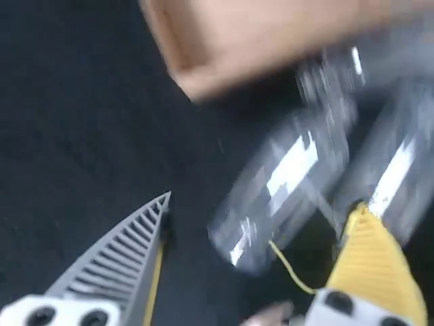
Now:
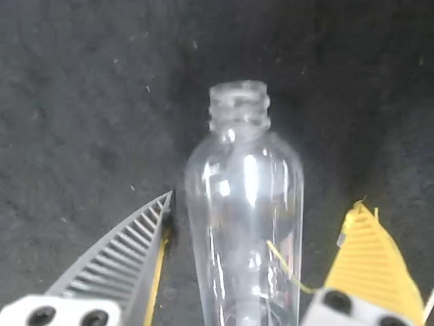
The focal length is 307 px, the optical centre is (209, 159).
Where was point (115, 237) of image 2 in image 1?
on the gripper
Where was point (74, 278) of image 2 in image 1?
on the gripper
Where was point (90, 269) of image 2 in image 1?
on the gripper
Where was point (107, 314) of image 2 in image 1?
on the gripper
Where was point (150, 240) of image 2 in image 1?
on the gripper
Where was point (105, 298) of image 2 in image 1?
on the gripper
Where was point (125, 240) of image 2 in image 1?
on the gripper
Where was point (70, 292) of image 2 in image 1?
on the gripper
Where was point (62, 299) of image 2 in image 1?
on the gripper
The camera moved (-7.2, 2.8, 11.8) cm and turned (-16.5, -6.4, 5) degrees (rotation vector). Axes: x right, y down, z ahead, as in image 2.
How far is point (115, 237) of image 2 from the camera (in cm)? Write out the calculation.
Same point in image 1: it moves with the camera, so can't triangulate
Depth ≈ 10.4 cm
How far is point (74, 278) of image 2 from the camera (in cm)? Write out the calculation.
Same point in image 1: it moves with the camera, so can't triangulate
Depth ≈ 8.7 cm
